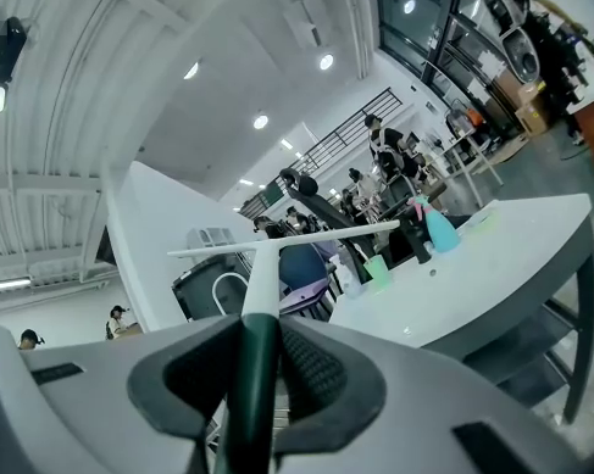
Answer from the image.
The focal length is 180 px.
Input: Tell me how far into the scene pixel x=161, y=193 sits, measured from the camera.
Output: 8.6 ft
Input: farther from camera: pixel x=125, y=154 than pixel x=272, y=200? True or false?
Output: false
Input: I'd like to know the distance between pixel x=161, y=193 and pixel x=195, y=107.
Output: 9.4 ft
Input: In the actual world, pixel x=125, y=154 is how far from pixel x=272, y=200?
Output: 18.2 ft
